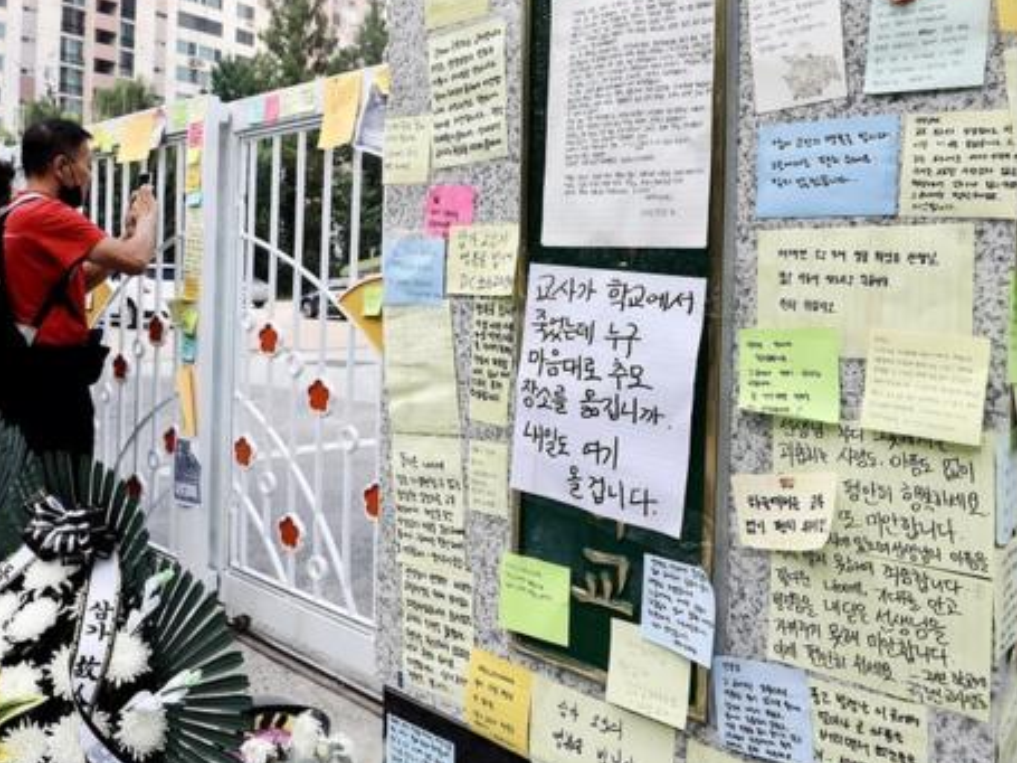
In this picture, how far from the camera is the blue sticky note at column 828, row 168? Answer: 138.6 centimetres
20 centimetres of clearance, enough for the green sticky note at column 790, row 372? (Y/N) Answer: Y
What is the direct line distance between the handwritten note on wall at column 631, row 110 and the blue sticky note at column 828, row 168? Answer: 23.4 centimetres
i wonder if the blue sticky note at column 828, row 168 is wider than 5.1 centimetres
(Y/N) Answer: Y
